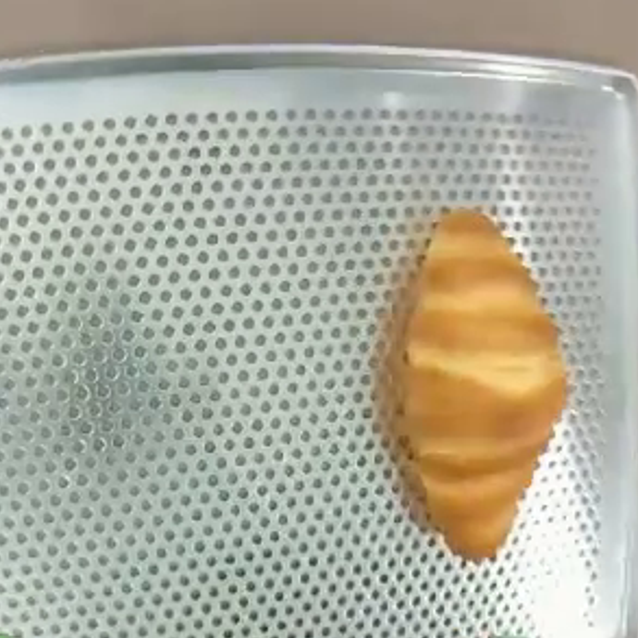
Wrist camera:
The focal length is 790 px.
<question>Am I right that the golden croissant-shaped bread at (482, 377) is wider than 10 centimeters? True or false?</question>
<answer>false</answer>
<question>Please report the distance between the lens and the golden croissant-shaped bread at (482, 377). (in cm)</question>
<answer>Somewhere near 29.3 centimeters.</answer>
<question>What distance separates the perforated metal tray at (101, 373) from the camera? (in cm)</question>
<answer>Estimated at 30.8 centimeters.</answer>
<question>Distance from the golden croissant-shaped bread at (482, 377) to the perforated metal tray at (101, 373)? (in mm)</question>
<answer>approx 148 millimeters</answer>
